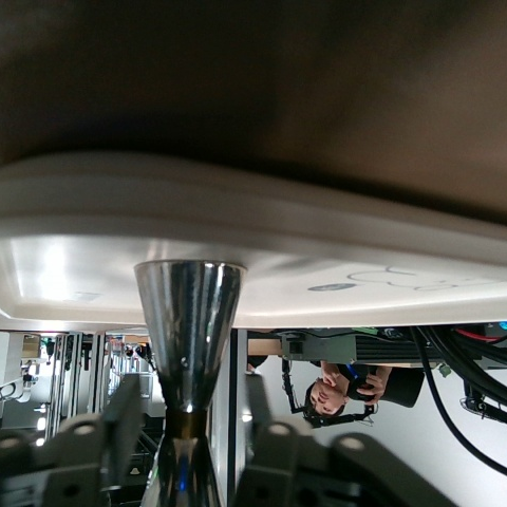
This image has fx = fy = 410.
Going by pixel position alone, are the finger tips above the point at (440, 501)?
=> yes
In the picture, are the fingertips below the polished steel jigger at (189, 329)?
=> yes
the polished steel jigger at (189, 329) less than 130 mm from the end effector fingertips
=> yes
